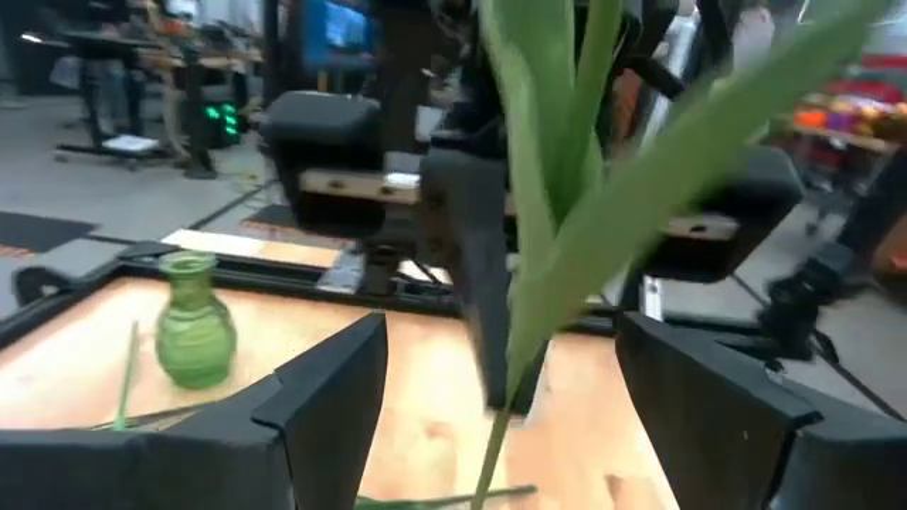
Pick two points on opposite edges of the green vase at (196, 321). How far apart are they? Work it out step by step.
Real size: about 13.8 cm
Opposite edges: (196, 252), (196, 388)
Apparent size = 388 - 252 = 136 px
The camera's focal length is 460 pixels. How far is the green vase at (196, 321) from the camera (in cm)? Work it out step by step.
Distance = focal length * real size / apparent size = 460 * 13.8 / 136 = 46.7 cm
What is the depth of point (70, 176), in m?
3.388
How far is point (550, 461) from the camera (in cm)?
44.1
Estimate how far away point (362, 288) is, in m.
0.663
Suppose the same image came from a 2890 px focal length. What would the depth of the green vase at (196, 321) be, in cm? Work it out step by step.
Distance = focal length * real size / apparent size = 2890 * 13.8 / 136 = 293.2 cm
